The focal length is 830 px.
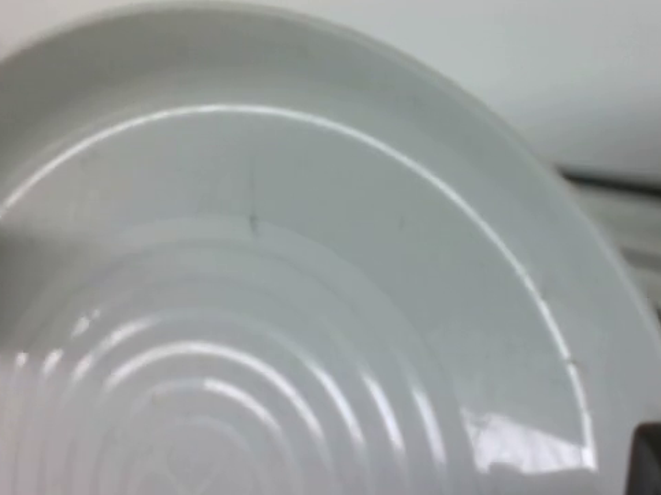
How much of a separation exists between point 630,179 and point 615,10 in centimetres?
13.6

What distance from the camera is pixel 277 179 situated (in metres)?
0.174

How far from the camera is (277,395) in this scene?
16.9cm

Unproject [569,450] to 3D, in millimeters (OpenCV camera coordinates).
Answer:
(44, 38, 152)

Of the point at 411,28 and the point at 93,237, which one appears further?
the point at 411,28

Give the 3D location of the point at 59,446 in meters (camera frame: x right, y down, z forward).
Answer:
(-0.057, 0.042, 0.179)

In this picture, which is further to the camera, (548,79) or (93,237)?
(548,79)

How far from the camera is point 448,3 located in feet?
1.715

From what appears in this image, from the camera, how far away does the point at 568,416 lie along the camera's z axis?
154mm

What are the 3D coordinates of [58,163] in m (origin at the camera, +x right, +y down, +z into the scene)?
(-0.059, -0.018, 0.186)

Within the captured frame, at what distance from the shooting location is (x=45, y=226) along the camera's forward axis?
18.6 centimetres

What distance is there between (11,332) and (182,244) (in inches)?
1.66

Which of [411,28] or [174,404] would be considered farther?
[411,28]

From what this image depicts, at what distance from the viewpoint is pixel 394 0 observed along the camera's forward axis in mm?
549

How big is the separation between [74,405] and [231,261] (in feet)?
0.150

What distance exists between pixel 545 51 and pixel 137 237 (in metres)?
0.383

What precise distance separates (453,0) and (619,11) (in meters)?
0.114

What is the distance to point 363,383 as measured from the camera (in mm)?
165

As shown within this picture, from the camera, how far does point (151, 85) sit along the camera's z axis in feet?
0.588

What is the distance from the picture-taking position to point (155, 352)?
0.580 ft

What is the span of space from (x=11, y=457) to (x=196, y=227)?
62mm
